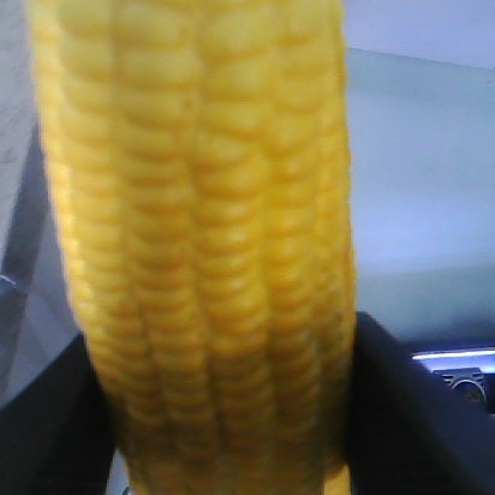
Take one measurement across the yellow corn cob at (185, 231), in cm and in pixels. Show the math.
True size ≈ 4.3 cm
Endpoints: (60, 238), (349, 223)
Apparent size = √((349 - 60)² + (238 - 223)²) = 289 px
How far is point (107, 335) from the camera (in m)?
0.09
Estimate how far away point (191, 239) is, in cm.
8.0
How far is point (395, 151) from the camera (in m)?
1.18
